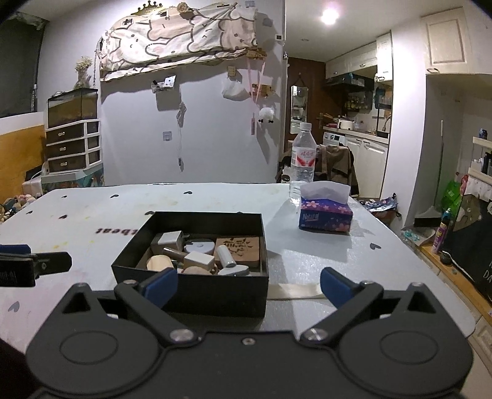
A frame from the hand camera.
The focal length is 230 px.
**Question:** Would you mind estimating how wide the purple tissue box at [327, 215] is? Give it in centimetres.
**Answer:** It's about 6.6 cm across.

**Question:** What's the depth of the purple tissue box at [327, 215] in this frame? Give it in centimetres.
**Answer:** I'd say 46.5 cm.

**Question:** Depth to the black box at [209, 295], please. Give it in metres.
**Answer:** It's roughly 0.248 m from the lens.

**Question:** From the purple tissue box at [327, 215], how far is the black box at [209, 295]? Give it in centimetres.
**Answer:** Just about 31.4 cm.

